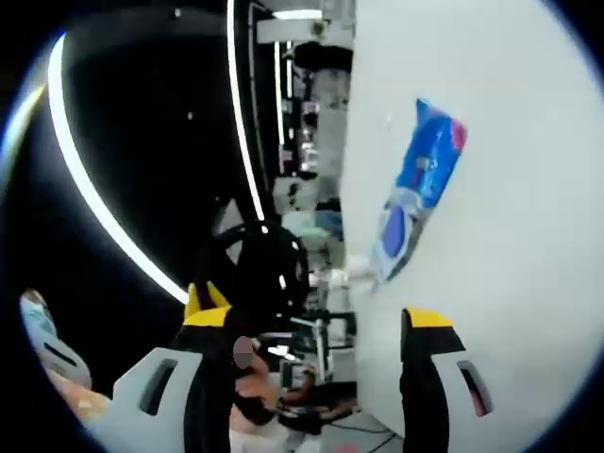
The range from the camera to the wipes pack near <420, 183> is 0.24 metres.
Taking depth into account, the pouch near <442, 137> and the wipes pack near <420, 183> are 0.08 metres apart.
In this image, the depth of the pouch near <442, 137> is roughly 0.18 metres.
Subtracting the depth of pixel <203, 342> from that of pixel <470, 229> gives 0.09 metres.
